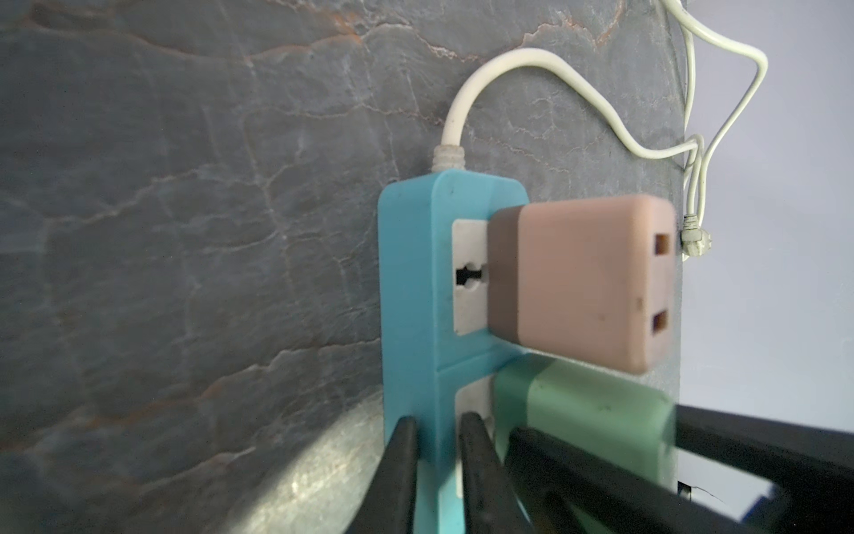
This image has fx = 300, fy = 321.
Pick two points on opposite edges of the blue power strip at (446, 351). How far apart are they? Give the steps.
True size ≈ 4.9 cm
Edges: (382, 351), (521, 351)
Size in the image = 521 - 382 = 139 px
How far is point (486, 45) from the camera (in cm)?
14.2
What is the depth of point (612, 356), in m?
0.071
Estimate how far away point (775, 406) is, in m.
0.379
